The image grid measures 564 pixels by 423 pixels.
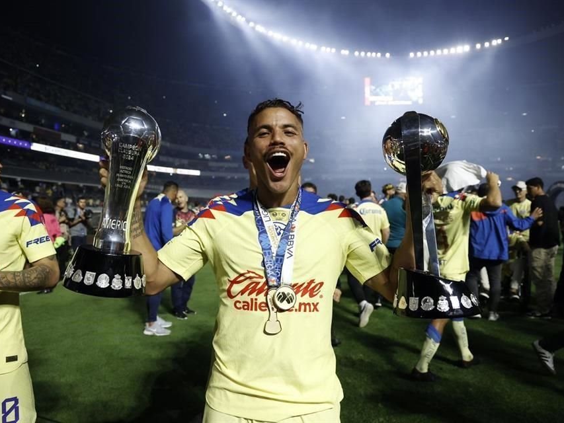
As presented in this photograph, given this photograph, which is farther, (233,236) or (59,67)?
(59,67)

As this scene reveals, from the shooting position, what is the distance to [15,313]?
2.21 metres

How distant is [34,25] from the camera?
3010 centimetres

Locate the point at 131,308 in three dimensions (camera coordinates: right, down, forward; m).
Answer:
(-2.91, 1.88, 6.90)

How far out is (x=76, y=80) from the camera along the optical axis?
124 feet

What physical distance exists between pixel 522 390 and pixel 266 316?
12.2 feet

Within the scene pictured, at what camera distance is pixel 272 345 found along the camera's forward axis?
1477 mm

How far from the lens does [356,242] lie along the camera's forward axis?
5.63 ft

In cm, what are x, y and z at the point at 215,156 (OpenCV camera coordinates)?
(-1008, -840, 5453)

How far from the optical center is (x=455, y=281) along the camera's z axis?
1.33 meters

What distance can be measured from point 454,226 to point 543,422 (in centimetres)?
198

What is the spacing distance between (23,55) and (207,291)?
35490 millimetres

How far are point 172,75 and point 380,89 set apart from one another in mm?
25914

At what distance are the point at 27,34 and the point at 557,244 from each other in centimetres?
4151

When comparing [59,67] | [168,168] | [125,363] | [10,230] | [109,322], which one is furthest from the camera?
[168,168]

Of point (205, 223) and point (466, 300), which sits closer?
point (466, 300)

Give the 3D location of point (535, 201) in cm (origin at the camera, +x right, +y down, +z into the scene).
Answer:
(417, -16, 605)

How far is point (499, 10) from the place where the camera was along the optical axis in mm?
35903

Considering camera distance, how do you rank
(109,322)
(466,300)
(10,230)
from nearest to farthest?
1. (466,300)
2. (10,230)
3. (109,322)

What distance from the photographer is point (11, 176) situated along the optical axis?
89.4 feet

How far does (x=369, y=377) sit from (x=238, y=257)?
126 inches

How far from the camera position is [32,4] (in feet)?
86.0
